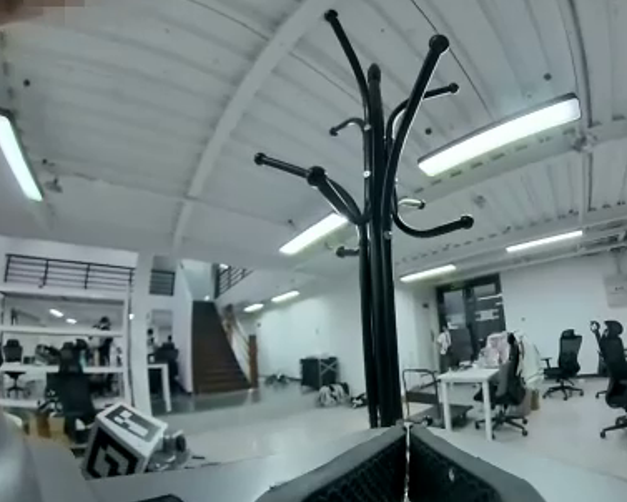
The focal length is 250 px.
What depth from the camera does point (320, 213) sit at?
3343 mm

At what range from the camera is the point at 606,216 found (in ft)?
6.641

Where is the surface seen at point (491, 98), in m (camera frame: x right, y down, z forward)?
(1.177, -1.208, 1.461)

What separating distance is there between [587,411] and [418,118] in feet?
12.662

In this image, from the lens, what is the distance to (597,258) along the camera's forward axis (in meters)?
2.684

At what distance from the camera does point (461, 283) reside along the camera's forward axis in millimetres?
4314

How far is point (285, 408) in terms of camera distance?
4.414 meters

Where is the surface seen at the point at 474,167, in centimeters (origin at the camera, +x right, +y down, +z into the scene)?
(151.4, -91.6, 214.9)

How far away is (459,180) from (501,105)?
898 millimetres

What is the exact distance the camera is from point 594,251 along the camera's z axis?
2.708 metres

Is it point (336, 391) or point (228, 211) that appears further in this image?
point (336, 391)

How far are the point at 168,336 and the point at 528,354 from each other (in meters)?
7.457

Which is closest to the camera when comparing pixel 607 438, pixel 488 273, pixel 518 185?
pixel 607 438

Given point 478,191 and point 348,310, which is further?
point 348,310

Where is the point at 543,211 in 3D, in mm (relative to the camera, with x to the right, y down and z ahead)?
(3116, -741, 2614)

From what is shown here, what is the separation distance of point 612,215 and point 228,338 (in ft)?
26.382

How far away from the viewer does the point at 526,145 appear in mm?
1730

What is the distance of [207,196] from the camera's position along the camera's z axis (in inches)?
118.46

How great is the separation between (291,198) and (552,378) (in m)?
4.827

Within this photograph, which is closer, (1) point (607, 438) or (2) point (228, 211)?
(1) point (607, 438)

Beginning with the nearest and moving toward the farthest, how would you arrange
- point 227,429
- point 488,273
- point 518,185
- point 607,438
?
point 607,438, point 518,185, point 227,429, point 488,273

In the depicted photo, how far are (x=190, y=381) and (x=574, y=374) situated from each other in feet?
24.056

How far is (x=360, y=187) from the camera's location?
2.771 m
